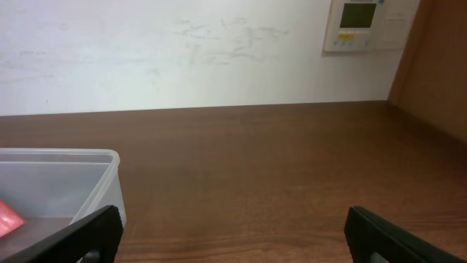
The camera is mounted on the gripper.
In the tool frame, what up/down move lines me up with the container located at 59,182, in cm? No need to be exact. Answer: 10 centimeters down
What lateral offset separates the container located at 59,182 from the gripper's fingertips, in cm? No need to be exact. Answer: 21 centimeters to the left
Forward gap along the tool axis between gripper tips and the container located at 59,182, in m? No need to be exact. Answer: about 0.16 meters
